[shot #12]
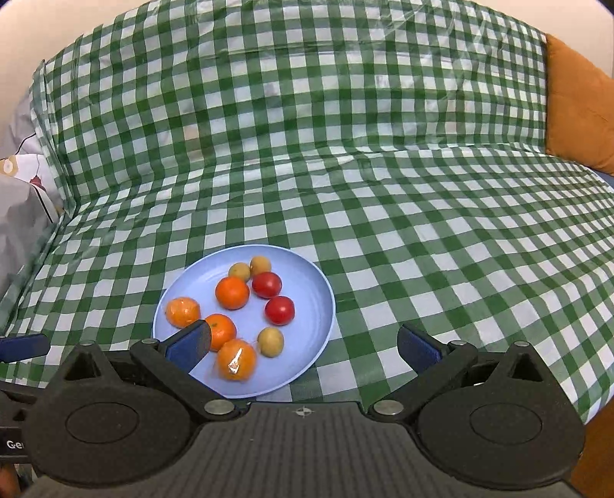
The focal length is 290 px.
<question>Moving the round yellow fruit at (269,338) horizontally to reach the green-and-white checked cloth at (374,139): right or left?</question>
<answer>Right.</answer>
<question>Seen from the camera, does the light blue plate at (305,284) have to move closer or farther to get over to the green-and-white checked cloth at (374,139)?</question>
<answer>Farther.</answer>
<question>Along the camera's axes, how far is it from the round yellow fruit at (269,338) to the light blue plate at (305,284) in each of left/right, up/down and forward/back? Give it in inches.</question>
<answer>Right 1.4in; up 1.8in; forward 2.5in.</answer>
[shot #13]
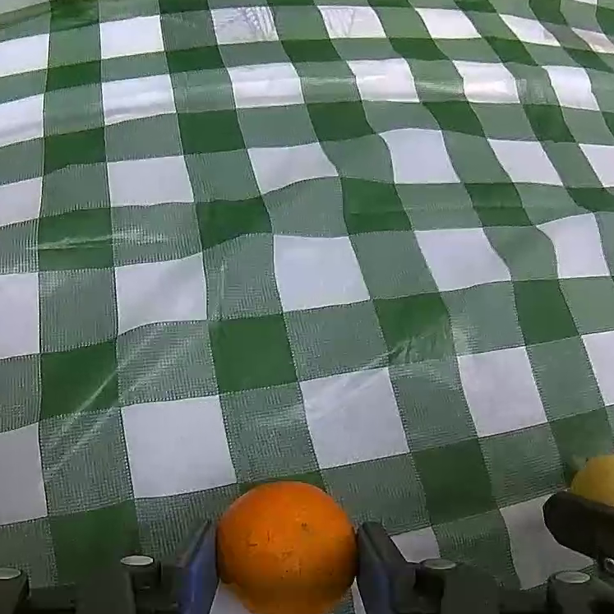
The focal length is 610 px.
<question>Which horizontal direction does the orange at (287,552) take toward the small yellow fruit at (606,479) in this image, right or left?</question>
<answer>Right.</answer>
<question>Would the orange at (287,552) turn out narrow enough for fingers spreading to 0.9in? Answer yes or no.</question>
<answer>No.</answer>
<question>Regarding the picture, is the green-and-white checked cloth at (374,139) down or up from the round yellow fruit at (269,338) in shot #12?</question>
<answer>Up.</answer>
